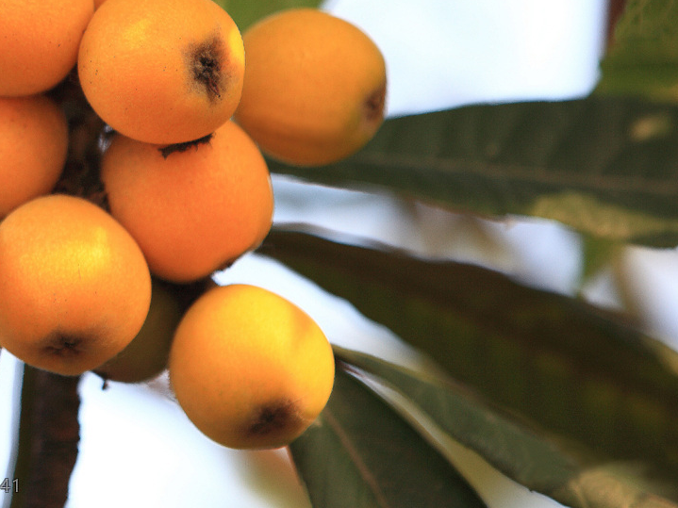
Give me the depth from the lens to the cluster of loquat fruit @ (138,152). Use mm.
Estimated at 290 mm.
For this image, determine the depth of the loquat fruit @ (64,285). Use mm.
Its depth is about 261 mm.
